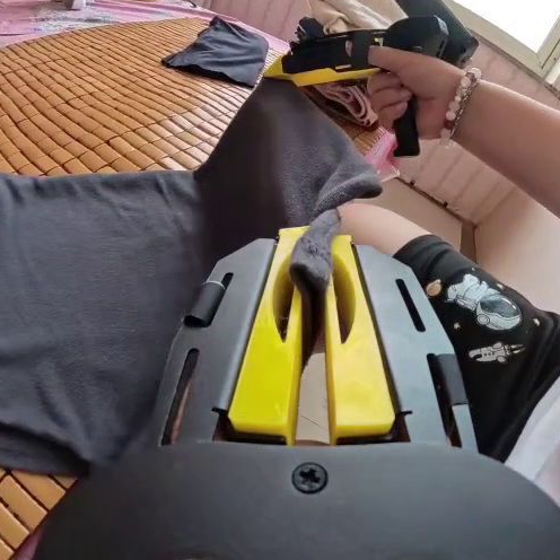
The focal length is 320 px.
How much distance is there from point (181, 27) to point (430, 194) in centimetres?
180.5

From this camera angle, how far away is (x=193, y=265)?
1.182 ft

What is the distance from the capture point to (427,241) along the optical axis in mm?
373

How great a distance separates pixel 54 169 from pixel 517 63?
2.091m

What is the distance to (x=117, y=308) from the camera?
0.304 m

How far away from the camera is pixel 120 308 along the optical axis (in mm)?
305

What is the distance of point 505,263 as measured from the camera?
1420 millimetres

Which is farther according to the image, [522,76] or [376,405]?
[522,76]

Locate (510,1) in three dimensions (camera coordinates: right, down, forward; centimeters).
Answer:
(130.5, -156.4, 102.8)

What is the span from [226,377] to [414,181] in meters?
2.170

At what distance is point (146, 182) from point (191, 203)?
0.243 ft

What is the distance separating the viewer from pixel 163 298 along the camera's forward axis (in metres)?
0.327

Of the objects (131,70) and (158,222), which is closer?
(158,222)

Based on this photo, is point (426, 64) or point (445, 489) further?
point (426, 64)

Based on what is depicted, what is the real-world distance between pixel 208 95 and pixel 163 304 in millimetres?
526

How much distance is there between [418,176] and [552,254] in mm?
1066

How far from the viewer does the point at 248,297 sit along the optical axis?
0.304ft

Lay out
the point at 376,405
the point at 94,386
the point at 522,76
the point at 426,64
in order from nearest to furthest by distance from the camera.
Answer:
the point at 376,405 < the point at 426,64 < the point at 94,386 < the point at 522,76

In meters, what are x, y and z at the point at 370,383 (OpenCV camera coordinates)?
(0.021, 0.025, 0.072)

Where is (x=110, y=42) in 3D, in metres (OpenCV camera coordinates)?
(-0.525, -0.654, 0.687)

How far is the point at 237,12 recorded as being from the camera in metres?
1.648

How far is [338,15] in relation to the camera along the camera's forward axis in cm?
57.5

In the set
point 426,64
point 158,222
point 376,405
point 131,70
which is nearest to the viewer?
point 376,405
